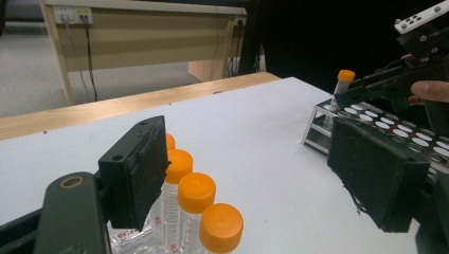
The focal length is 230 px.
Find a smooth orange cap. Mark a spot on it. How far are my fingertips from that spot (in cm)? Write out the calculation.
Where the fingertips would meet: at (244, 131), depth ≈ 11.2 cm
Smooth orange cap: at (221, 219), depth ≈ 11.0 cm
Forward = object depth - fingertip depth = 11.0 - 11.2 = -0.2 cm
Right of the fingertips ≈ -1.1 cm
Down from the fingertips ≈ 4.2 cm
Straight-line distance = √(forward² + right² + down²) = √((-0.2)² + (-1.1)² + 4.2²) = 4.3 cm
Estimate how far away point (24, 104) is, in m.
1.636
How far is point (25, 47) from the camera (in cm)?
262.5
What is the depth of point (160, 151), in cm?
9.0
